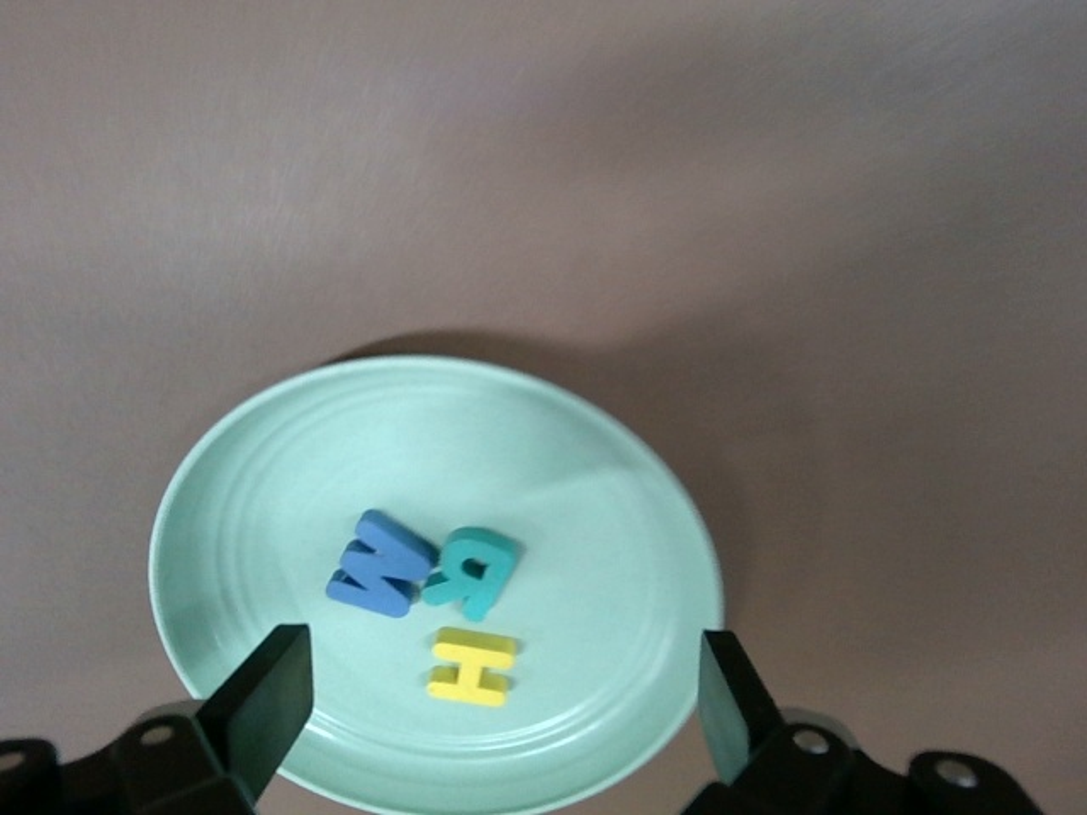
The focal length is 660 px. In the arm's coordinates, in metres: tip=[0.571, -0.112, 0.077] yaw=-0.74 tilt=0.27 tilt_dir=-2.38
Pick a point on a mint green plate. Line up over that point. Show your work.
Mint green plate: pixel (444, 442)
Going straight down, the gripper lands at: (523, 512)
Offset right in the image ≈ -0.026 m
Offset up in the image ≈ 0.027 m
Image right, in the arm's axes = (cos(yaw), sin(yaw)) = (cos(-0.74), sin(-0.74)) = (0.738, -0.674)
Image up, in the arm's axes = (-sin(yaw), cos(yaw)) = (0.674, 0.738)
Move = offset right · image right + offset up · image up = -0.026 · (0.738, -0.674) + 0.027 · (0.674, 0.738) = (-0.001, 0.037) m
Target = tip + move = (0.571, -0.112) + (-0.001, 0.037) = (0.570, -0.075) m
Length of the move = √((-0.001)² + 0.037²) = 0.037 m
Lined up to begin with (within 0.02 m)? 0.037 ≥ 0.02, so no
